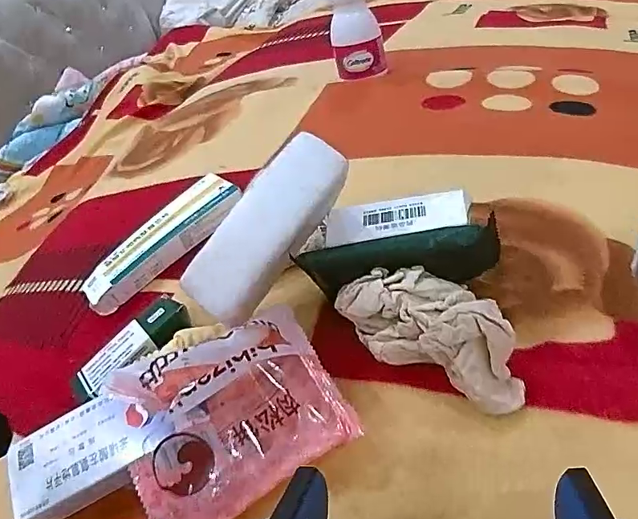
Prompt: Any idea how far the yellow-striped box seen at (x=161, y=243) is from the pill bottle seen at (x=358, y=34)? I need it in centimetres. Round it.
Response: 28

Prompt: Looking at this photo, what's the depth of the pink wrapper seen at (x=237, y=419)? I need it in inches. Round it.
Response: 7

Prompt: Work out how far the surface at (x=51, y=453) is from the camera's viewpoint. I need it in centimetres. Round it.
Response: 21

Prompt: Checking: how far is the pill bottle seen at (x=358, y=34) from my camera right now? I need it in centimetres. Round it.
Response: 45

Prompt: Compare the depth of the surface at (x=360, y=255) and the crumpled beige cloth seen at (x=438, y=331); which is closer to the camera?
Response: crumpled beige cloth seen at (x=438, y=331)

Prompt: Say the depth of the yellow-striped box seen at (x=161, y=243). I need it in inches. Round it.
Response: 13

